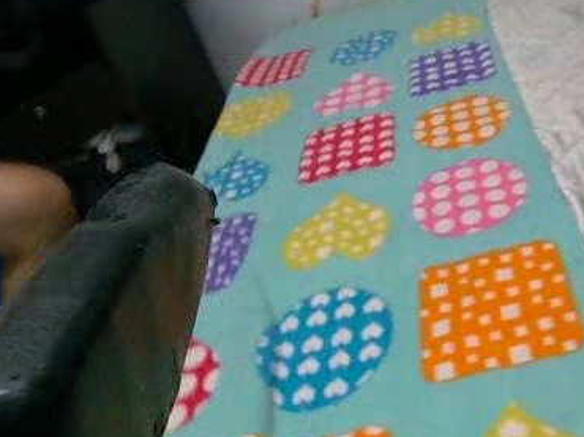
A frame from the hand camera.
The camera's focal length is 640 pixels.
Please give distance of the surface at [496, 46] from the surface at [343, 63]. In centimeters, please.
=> 26.1 centimeters
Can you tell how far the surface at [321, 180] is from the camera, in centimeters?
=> 80.0 centimeters
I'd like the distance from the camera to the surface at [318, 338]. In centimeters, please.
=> 58.9 centimeters
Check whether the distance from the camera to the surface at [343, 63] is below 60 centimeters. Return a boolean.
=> false
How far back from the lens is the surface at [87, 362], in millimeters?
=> 63 millimeters
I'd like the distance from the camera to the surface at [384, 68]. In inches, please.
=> 39.0 inches
